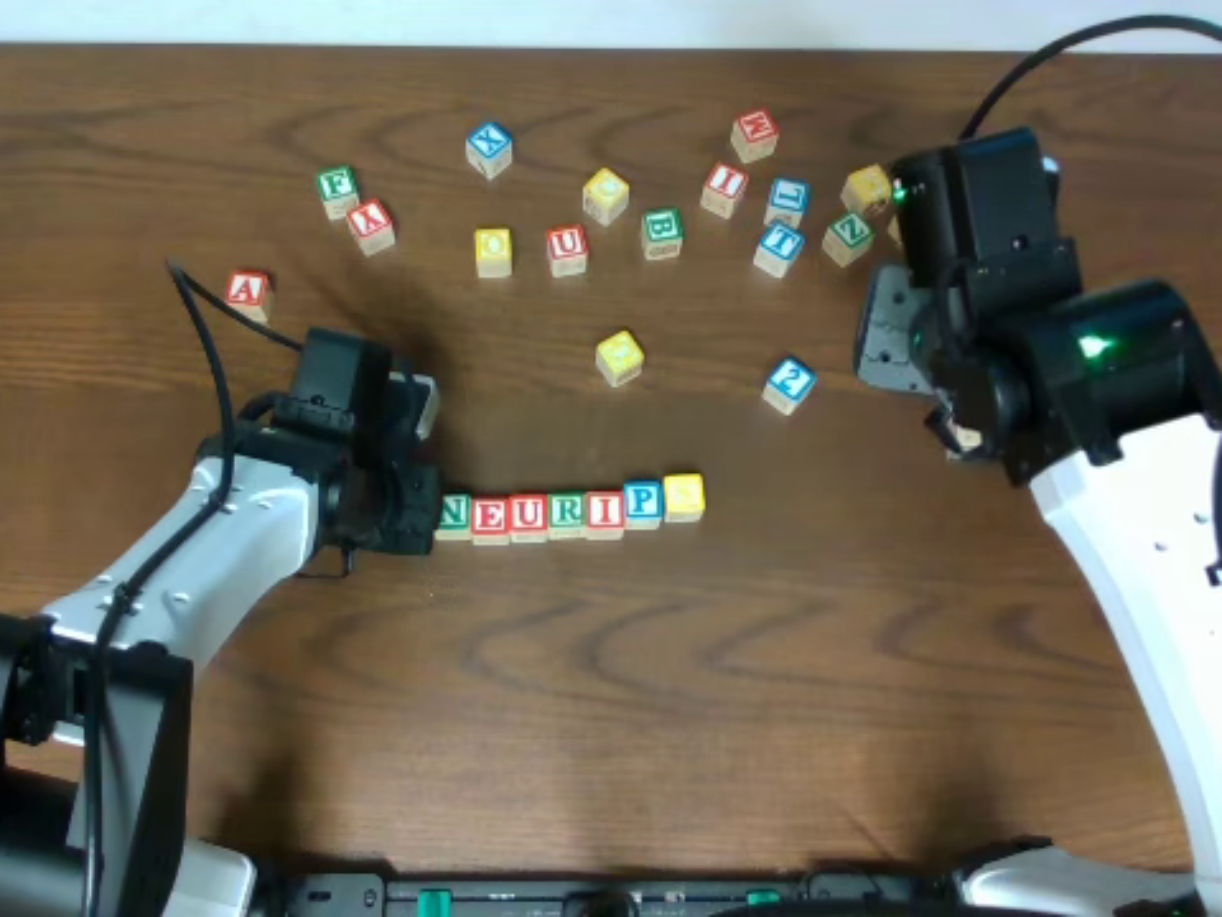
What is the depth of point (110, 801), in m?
0.434
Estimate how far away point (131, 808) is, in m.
0.433
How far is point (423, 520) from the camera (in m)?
0.802
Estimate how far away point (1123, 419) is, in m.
0.435
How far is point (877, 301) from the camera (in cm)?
62.6
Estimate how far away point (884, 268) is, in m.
0.622
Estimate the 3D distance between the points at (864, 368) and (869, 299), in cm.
4.1
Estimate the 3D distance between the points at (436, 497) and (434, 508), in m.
0.007
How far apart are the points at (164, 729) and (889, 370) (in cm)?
41.2
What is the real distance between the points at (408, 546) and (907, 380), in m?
0.352
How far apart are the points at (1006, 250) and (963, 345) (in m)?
0.047
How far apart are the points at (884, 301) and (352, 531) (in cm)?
35.9
